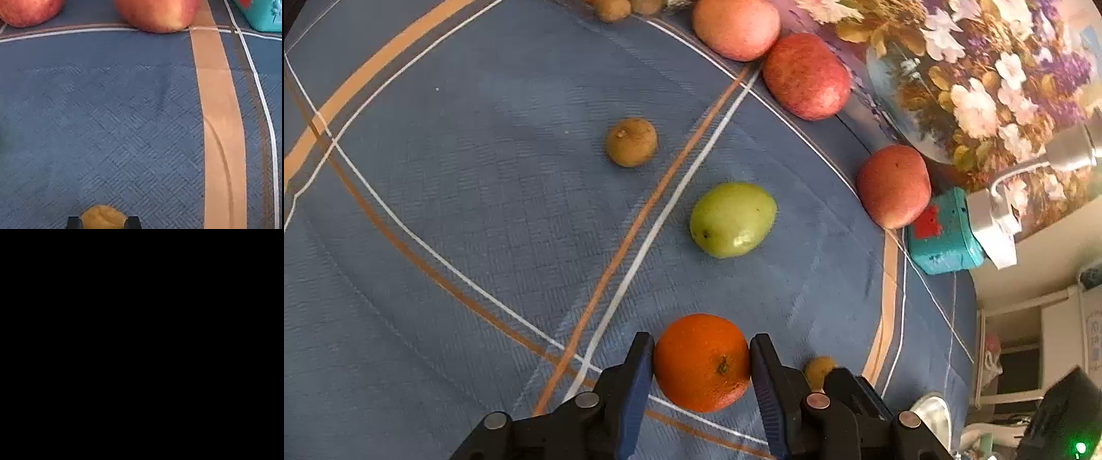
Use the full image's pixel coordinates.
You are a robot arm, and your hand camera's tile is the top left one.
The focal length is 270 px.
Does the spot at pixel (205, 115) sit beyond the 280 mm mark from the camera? No.
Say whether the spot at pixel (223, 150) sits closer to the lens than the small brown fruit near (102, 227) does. No.
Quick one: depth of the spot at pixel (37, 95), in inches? 7.4 in.
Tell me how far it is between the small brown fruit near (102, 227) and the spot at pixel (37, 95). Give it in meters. 0.113 m.
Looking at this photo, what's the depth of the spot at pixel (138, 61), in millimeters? 199 mm.
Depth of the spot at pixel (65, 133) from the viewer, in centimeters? 16.7 cm.
